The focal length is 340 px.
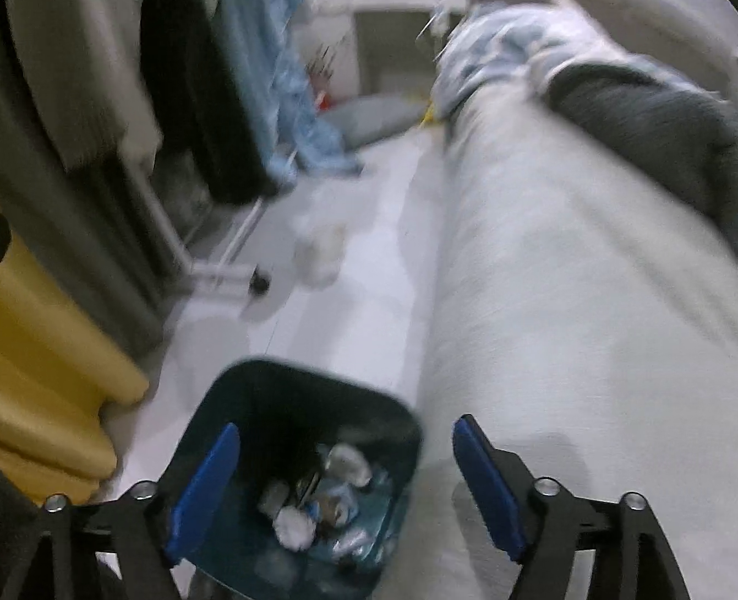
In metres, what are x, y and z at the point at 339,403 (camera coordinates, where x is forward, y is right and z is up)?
(0.333, -0.030, -0.105)

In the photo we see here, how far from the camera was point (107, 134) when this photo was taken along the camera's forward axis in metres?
0.26

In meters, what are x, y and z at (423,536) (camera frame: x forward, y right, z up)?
(0.164, 0.035, -0.139)

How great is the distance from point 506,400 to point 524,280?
0.283 ft

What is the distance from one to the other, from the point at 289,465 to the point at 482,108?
2.159ft

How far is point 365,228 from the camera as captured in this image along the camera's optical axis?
88.0 cm

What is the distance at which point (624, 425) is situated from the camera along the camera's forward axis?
0.12 meters

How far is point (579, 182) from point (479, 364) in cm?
20.2

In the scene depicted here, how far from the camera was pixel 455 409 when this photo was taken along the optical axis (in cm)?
20.0

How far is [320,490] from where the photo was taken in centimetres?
48.1

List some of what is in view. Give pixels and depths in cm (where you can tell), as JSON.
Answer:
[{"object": "grey cover", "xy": [594, 316], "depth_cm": 17.0}, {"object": "yellow curtain", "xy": [16, 344]}]

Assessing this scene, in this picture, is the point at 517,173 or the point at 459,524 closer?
the point at 459,524

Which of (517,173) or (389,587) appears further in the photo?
(517,173)

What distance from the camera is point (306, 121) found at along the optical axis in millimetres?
1064

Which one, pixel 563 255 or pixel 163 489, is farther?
pixel 563 255

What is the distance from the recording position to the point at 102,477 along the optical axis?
0.47 metres

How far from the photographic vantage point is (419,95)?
4.329ft

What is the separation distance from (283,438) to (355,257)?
483mm
